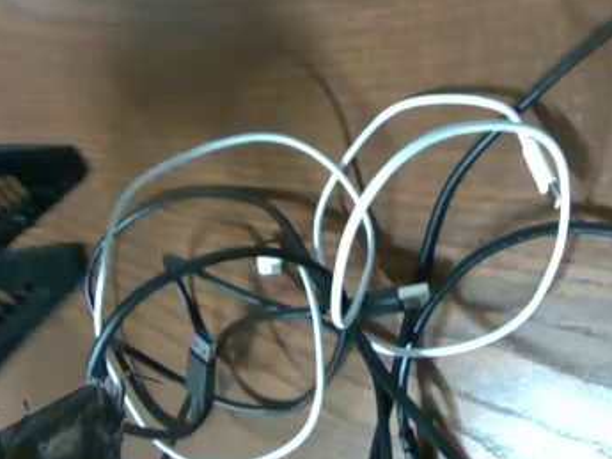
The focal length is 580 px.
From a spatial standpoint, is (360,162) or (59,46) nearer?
(360,162)

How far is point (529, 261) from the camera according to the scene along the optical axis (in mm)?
205

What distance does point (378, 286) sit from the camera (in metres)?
0.249

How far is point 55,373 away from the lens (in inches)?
17.84

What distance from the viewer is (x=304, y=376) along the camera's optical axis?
0.287m

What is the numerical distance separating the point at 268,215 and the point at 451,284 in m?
0.106

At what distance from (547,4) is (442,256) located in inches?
4.02

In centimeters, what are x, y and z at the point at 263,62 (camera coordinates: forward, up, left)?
(28.5, 8.1, 2.0)

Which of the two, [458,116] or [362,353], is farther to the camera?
[362,353]

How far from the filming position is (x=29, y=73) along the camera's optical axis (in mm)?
437

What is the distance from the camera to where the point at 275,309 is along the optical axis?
0.961 feet

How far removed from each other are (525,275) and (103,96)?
0.287 meters

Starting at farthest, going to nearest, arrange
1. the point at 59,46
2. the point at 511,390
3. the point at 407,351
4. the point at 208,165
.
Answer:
the point at 59,46
the point at 208,165
the point at 407,351
the point at 511,390

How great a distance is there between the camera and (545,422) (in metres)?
0.206

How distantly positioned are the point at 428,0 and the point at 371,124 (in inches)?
2.15

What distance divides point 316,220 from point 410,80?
7.6 cm

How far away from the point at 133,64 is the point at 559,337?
11.11 inches

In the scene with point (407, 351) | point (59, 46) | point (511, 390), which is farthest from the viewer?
point (59, 46)

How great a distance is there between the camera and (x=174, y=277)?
12.14 inches

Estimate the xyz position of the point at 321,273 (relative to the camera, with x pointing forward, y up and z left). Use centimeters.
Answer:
(25.8, -2.0, -0.8)

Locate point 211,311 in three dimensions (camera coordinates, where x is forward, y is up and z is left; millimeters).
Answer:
(327, -45, 50)

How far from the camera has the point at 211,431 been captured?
1.109 feet

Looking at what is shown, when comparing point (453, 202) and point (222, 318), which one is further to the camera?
point (222, 318)
